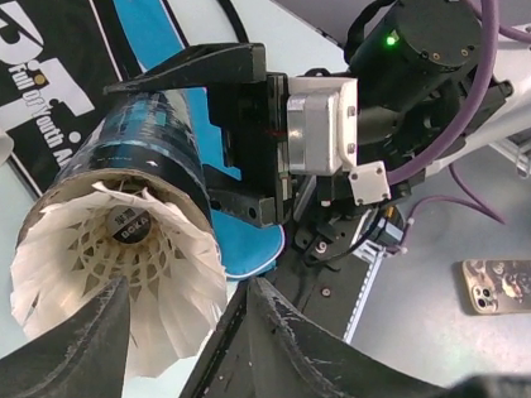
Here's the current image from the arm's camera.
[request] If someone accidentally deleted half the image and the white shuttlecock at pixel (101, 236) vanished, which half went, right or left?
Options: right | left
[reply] left
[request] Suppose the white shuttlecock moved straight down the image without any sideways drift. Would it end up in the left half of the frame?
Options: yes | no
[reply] yes
